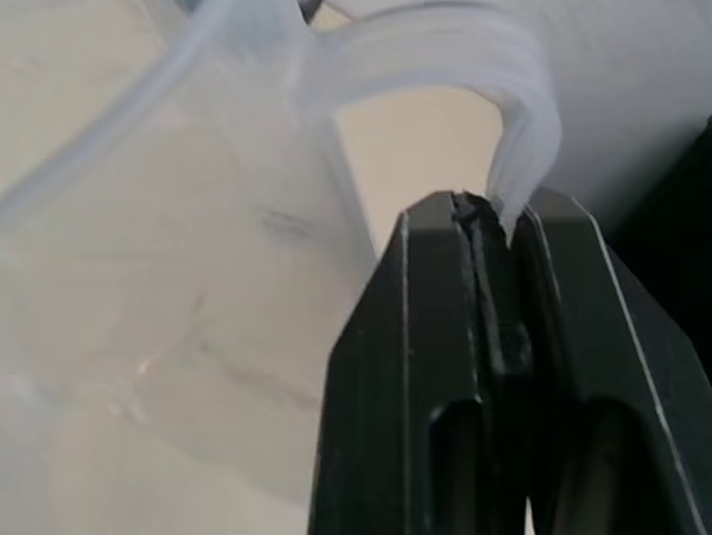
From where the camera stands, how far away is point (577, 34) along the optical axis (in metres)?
0.714

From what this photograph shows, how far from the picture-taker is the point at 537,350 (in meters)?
0.062

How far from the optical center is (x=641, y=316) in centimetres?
6.2

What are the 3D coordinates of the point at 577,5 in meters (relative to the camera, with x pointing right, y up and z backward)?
(0.242, 0.286, -0.688)

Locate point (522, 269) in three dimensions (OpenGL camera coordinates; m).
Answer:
(0.017, 0.000, -0.068)

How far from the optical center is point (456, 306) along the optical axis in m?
0.064

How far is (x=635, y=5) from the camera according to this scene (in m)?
0.691

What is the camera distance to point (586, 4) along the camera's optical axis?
686 mm

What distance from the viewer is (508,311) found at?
0.214 ft

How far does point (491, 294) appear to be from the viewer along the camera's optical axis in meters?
0.066

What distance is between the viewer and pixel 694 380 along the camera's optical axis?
0.059 meters
